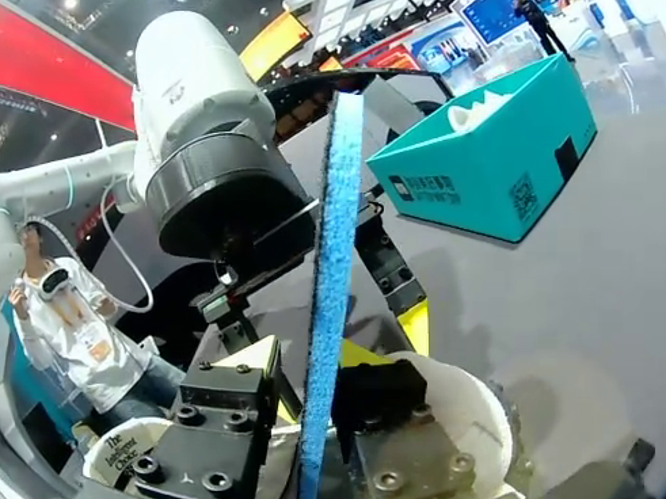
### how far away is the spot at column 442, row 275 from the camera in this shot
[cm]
34 cm.

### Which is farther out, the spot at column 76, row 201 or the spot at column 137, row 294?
The spot at column 137, row 294.

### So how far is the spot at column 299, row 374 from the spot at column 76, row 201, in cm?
53 cm.

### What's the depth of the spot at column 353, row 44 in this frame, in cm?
578 cm.

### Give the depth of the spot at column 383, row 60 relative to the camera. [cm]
572 cm.

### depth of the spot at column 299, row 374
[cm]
35 cm.

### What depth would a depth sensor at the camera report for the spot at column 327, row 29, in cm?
551 cm.

